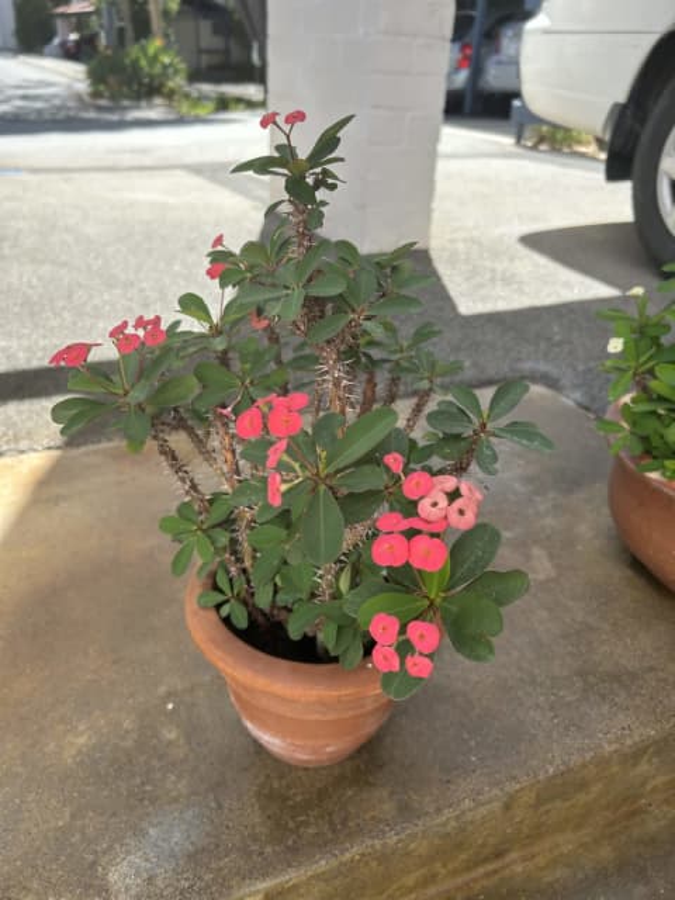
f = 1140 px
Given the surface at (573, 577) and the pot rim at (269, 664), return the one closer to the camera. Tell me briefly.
The closer one is the pot rim at (269, 664).

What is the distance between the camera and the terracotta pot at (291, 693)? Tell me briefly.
It's about 1.20 m away.

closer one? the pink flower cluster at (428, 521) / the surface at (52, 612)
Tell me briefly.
That would be the pink flower cluster at (428, 521).

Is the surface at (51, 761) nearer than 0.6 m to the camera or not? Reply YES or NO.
NO

